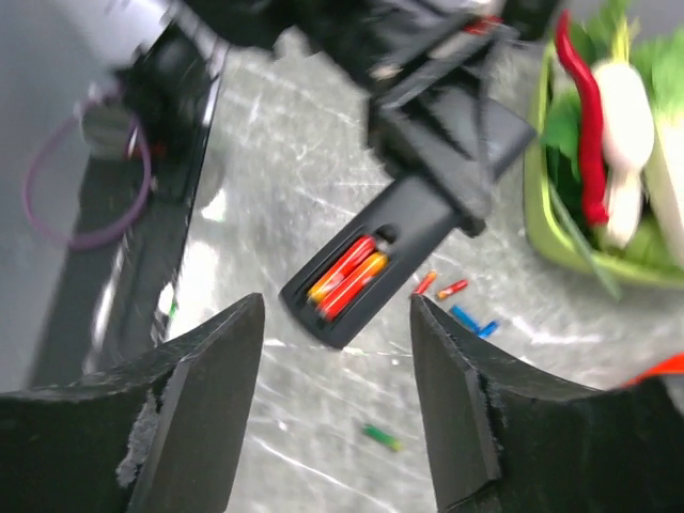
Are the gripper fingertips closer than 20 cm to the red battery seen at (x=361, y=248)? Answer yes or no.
Yes.
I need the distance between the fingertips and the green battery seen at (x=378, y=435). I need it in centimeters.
About 35.0 cm.
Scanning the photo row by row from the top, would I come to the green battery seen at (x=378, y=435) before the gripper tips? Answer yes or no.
No.
